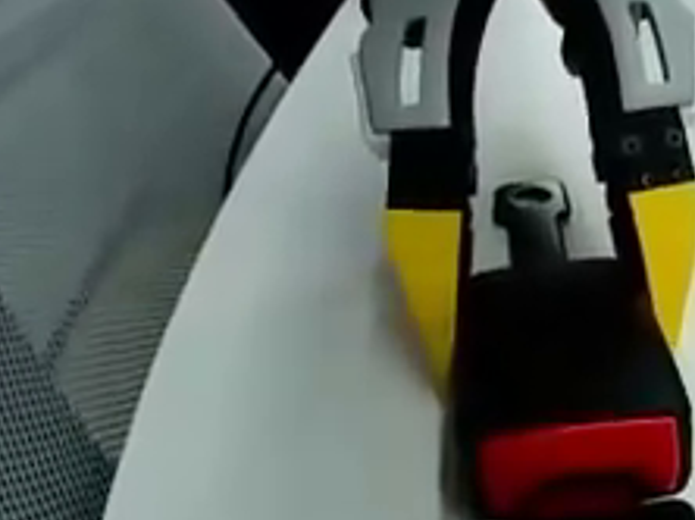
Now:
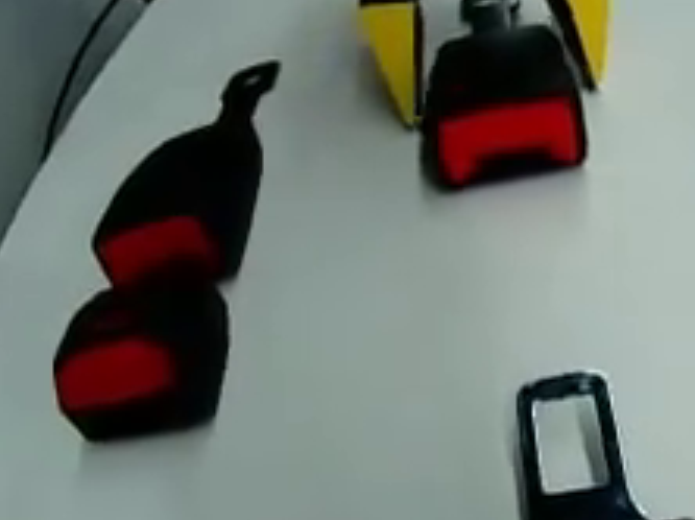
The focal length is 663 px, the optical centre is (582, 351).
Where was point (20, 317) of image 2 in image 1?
[235, 505]
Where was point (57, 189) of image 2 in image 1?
[243, 308]
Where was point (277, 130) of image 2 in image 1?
hidden
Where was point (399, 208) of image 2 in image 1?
out of view
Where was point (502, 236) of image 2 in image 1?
out of view
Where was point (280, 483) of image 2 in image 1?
out of view
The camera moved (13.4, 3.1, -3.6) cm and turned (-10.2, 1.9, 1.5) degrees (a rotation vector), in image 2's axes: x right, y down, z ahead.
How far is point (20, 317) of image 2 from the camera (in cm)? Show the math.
Match in image 1: (235, 505)
Lens distortion: too large to triangulate
Depth by eye ≈ 20.4 cm
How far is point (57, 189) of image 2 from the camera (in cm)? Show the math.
Match in image 1: (243, 308)
Lens distortion: too large to triangulate
Depth by eye ≈ 25.7 cm
